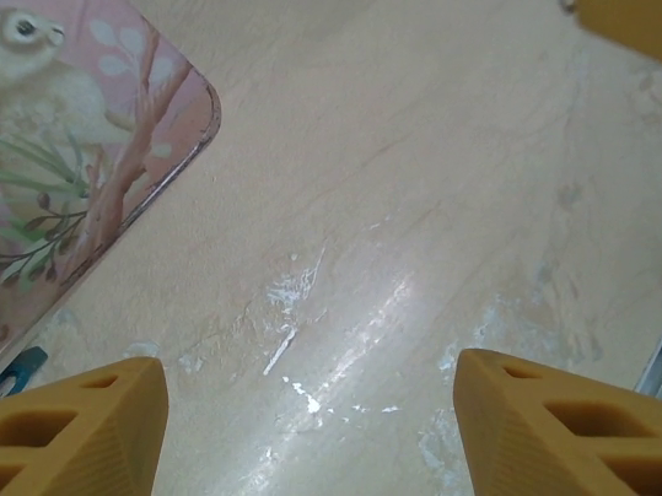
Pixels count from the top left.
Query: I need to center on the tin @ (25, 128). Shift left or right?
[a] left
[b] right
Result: a
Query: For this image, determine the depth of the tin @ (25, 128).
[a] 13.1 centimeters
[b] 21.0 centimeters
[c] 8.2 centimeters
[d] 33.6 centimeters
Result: a
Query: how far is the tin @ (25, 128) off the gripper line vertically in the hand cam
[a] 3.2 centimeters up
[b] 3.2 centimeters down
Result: a
